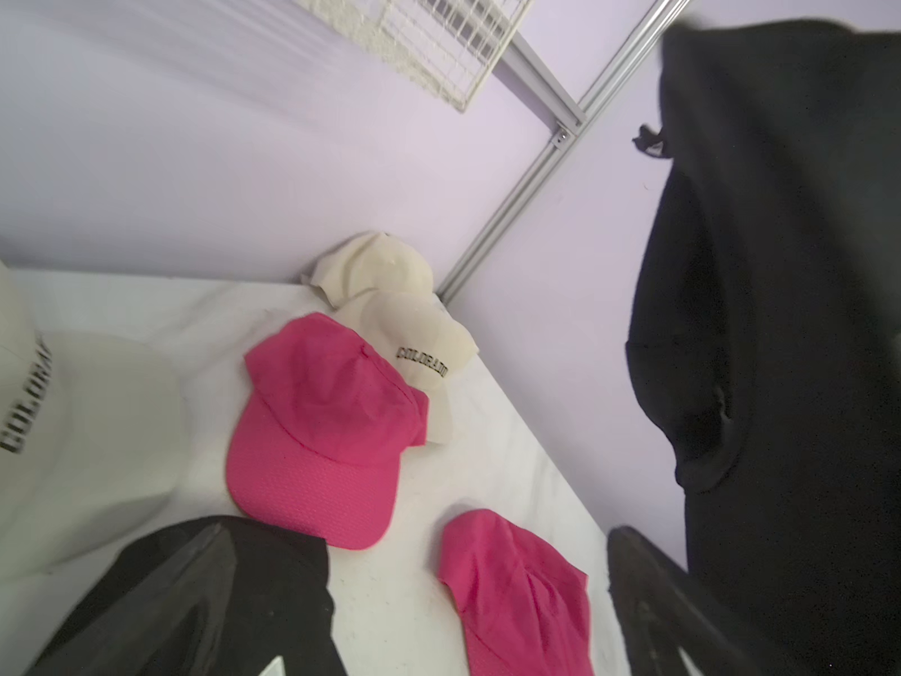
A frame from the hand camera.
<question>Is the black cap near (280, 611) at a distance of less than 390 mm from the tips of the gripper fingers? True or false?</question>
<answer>true</answer>
